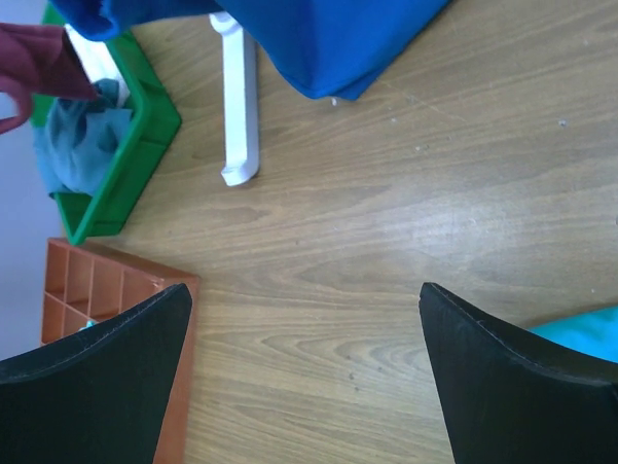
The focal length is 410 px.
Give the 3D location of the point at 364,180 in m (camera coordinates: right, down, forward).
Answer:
(0.047, -0.043, 0.340)

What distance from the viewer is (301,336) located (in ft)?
1.241

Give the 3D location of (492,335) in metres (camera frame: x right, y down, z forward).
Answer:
(0.042, 0.024, 0.090)

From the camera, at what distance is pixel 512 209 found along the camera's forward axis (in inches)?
10.50

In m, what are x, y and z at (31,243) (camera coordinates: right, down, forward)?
(-0.511, 0.021, 0.748)

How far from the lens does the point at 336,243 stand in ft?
1.169

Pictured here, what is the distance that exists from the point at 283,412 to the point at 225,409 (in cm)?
8.8

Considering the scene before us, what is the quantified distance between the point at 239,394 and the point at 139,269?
0.191 meters

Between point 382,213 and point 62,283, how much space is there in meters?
0.571

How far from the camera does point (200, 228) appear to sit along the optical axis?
0.481 meters

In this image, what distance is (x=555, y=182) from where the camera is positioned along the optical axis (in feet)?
0.823

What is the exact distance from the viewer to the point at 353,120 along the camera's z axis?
349mm

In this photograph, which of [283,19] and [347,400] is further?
[347,400]

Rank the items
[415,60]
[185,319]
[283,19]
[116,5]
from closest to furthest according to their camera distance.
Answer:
[185,319] < [116,5] < [283,19] < [415,60]

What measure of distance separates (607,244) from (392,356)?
16.8 centimetres

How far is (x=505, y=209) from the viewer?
0.884 ft

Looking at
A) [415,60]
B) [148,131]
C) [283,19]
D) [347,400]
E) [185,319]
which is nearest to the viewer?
[185,319]

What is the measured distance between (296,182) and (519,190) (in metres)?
0.197

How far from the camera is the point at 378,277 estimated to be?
329mm

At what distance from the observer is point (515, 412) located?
2.96 inches

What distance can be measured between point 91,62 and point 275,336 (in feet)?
1.735

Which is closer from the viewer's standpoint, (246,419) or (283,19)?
(283,19)

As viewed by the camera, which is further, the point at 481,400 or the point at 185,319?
the point at 185,319
